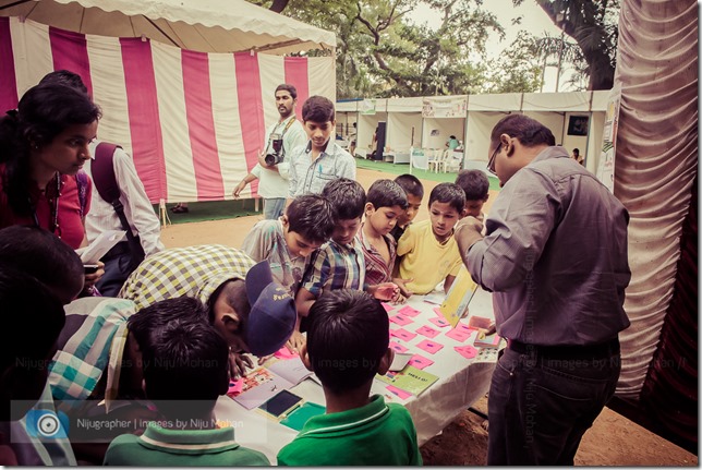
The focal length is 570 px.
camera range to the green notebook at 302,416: 5.3 feet
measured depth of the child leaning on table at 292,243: 6.5 feet
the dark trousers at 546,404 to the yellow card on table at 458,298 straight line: 2.0 feet
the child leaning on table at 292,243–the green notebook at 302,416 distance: 2.0 feet
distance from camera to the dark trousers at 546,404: 5.2 feet
